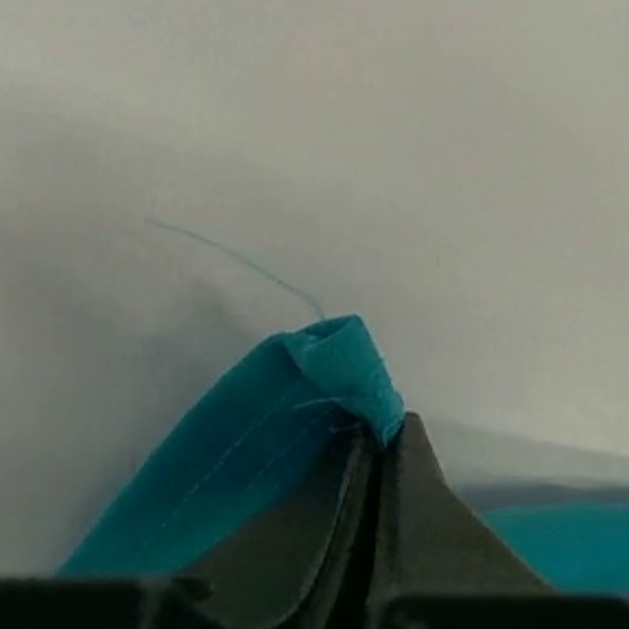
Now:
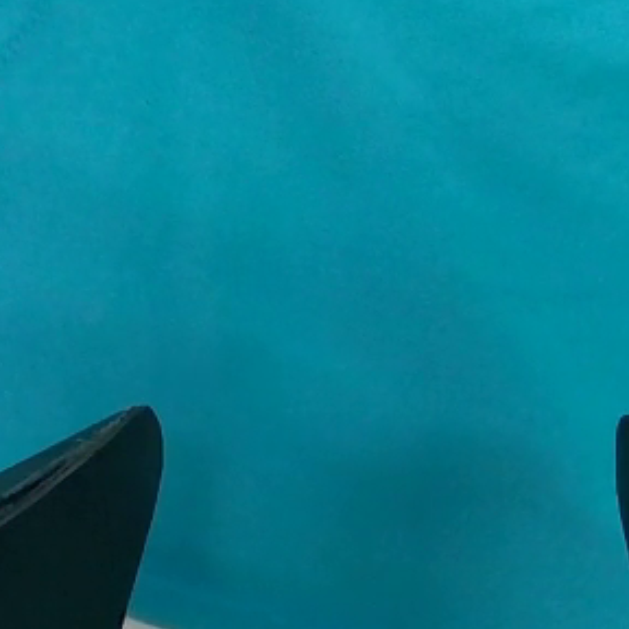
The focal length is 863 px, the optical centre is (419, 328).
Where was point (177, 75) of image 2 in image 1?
out of view
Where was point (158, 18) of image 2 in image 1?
out of view
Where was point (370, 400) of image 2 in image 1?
out of view
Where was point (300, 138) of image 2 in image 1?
out of view
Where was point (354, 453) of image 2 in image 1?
out of view
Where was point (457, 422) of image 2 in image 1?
out of view
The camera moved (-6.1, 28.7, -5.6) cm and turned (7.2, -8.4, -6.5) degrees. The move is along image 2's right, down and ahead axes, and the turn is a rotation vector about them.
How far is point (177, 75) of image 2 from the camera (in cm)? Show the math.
In image 1: out of view, so can't triangulate
Depth ≈ 20.6 cm
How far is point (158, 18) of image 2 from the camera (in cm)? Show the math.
In image 1: out of view, so can't triangulate
Depth ≈ 20.6 cm
